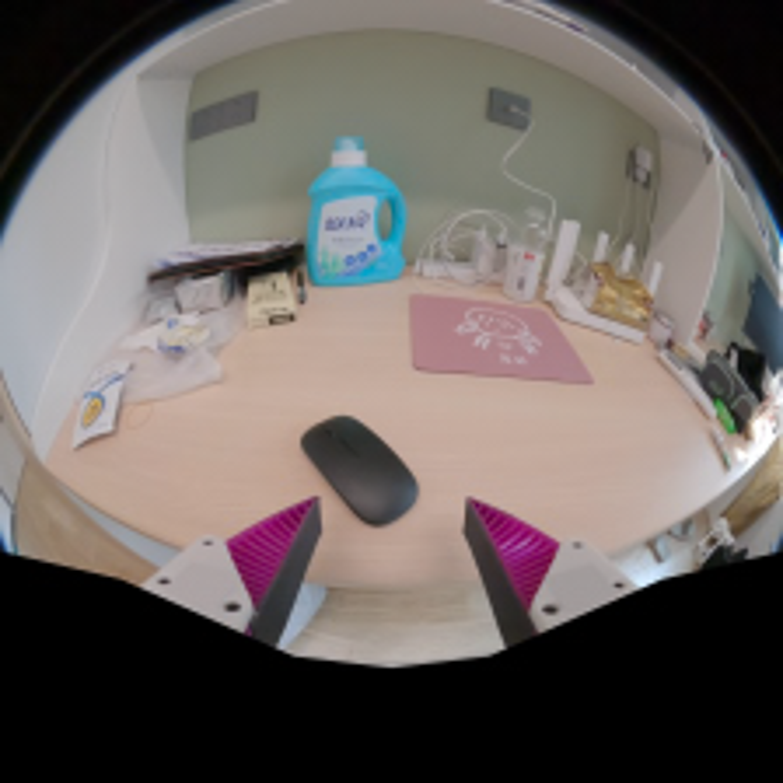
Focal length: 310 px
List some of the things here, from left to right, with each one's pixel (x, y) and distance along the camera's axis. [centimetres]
white packet: [148, 340]; 36.5 cm
clear plastic bag: [152, 375]; 30.9 cm
beige small box: [270, 298]; 41.6 cm
blue detergent bottle: [344, 246]; 47.3 cm
black computer mouse: [375, 484]; 22.0 cm
pink mouse pad: [449, 337]; 41.2 cm
clear plastic bottle: [522, 274]; 48.7 cm
gold foil package: [627, 302]; 43.9 cm

